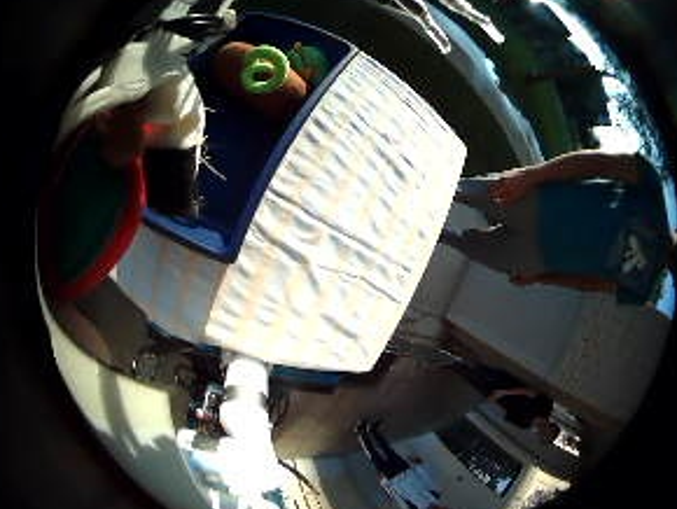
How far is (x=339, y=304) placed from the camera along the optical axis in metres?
0.362

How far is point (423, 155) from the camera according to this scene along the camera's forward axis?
13.71 inches

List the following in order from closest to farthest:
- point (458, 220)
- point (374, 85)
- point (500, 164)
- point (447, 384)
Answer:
point (374, 85)
point (458, 220)
point (500, 164)
point (447, 384)

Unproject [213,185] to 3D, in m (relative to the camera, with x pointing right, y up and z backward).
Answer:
(-0.211, 0.110, -0.245)

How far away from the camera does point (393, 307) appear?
0.407 meters

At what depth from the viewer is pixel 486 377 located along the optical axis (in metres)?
1.157

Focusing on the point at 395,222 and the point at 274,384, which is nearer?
the point at 395,222

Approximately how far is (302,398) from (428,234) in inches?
70.64

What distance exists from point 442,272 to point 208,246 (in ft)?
5.436

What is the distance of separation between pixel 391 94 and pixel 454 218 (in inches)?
54.96

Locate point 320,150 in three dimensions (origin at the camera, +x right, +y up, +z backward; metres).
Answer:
(-0.035, 0.187, -0.287)

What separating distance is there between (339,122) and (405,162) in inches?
6.51

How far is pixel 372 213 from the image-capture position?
1.121ft

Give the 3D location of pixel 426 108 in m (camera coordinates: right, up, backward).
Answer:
(0.217, 0.372, -0.322)

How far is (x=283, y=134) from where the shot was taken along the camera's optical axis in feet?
0.603

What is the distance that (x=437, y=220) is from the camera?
1.306 ft

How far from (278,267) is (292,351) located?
19.2 cm

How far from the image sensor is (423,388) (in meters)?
1.861

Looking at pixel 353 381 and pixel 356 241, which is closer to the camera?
pixel 356 241

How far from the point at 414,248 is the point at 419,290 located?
115.2 centimetres

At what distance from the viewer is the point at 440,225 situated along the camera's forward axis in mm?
404

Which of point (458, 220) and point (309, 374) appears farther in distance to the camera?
point (458, 220)

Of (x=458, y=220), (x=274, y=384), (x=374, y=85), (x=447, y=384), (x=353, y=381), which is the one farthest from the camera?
(x=447, y=384)
